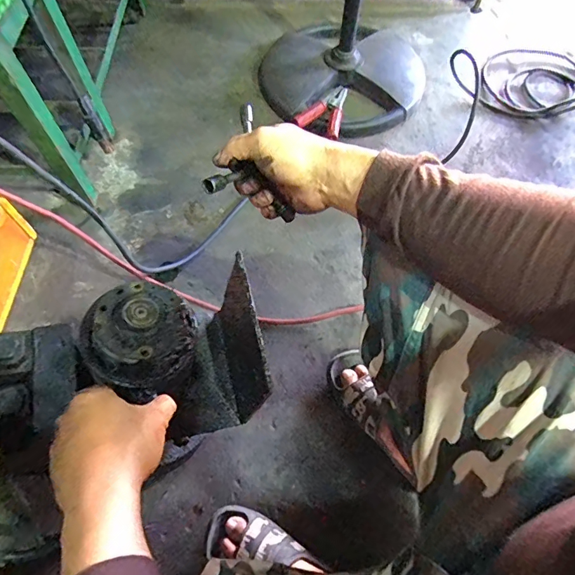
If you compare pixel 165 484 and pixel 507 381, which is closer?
pixel 507 381

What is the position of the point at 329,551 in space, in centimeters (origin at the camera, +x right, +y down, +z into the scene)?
(6.5, 41.3, 67.4)

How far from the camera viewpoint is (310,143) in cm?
39.3

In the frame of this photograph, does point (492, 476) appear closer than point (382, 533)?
Yes

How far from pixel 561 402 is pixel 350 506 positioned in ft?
1.485

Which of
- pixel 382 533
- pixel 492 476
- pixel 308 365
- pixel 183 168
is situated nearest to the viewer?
pixel 492 476

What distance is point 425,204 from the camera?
1.128 feet

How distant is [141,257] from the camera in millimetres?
914

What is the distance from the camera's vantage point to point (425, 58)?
116.0 cm

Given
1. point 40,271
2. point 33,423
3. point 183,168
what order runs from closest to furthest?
point 33,423 → point 40,271 → point 183,168

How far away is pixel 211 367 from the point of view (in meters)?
0.573

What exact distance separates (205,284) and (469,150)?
2.300 feet

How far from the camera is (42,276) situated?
87.9 centimetres

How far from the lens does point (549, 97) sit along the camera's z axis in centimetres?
112.8

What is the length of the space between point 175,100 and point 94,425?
3.132ft

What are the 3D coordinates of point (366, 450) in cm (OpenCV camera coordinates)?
(13.4, 27.6, 73.1)

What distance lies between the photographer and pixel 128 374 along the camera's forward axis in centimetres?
41.0

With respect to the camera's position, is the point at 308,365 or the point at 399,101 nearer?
the point at 308,365

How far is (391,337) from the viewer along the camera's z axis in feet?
1.381

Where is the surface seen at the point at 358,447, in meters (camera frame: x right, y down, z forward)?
(0.121, 0.273, 0.735)

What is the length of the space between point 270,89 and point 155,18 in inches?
18.10

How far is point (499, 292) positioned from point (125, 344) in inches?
12.49

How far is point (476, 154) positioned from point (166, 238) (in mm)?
752
